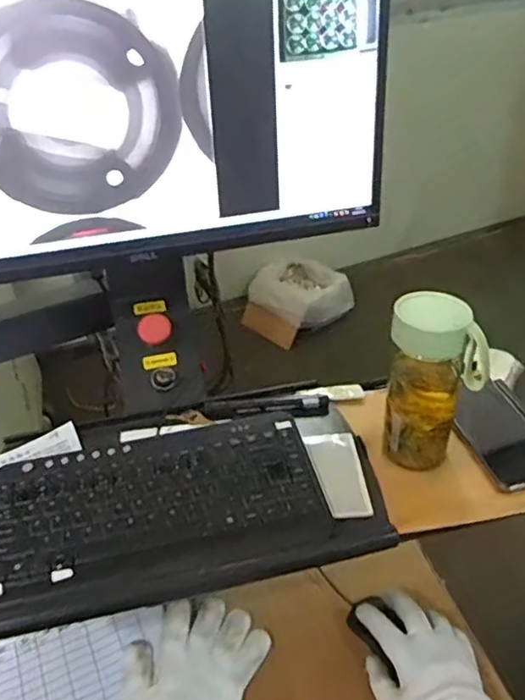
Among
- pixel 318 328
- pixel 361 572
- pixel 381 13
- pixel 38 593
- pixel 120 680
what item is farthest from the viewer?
pixel 318 328

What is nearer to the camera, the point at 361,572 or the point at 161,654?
the point at 161,654

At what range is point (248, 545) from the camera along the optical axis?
0.560 meters

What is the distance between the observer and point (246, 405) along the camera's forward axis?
0.703m

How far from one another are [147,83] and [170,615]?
0.574 meters

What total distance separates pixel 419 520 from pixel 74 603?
0.311 meters

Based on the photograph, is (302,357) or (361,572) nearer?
(361,572)

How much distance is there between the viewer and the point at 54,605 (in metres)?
0.520

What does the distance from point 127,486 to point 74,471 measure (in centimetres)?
6.0

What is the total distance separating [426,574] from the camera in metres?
0.740

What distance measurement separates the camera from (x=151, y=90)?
55.9cm

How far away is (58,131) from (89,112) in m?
0.035

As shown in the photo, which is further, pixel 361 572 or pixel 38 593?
pixel 361 572

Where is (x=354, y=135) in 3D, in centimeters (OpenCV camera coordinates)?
(9.9, -23.4, 64.1)

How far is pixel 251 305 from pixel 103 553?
5.506ft

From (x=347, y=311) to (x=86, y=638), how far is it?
5.356ft

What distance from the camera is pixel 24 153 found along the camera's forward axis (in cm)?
56.0

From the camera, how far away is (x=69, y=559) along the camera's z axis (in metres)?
0.547

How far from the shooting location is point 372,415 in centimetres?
72.0

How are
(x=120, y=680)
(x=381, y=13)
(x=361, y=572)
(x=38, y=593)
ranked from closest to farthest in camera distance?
(x=38, y=593) → (x=381, y=13) → (x=120, y=680) → (x=361, y=572)

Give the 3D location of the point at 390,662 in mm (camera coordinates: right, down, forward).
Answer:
(127, 308, 632)

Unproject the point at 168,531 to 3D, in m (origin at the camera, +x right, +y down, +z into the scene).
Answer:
(-0.086, 0.164, 0.567)

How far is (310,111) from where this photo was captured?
61.6 cm
